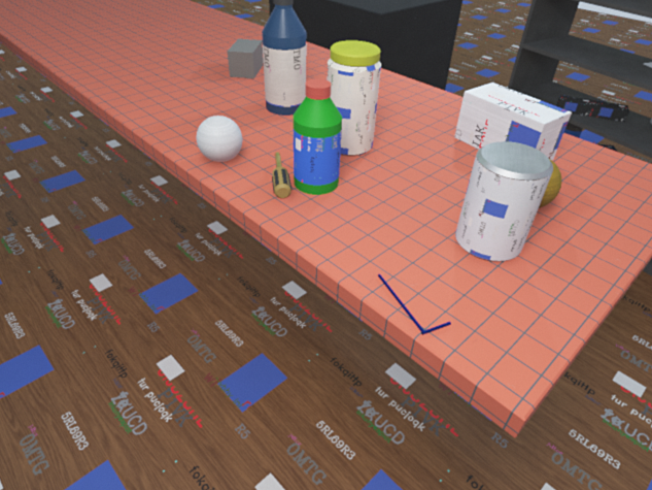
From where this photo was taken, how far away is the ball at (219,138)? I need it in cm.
about 60.8 centimeters
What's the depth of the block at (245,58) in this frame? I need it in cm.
about 88.2 centimeters
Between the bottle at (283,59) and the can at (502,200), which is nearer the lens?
the can
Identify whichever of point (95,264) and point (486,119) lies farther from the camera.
point (95,264)
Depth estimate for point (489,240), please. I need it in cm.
about 48.3 centimeters
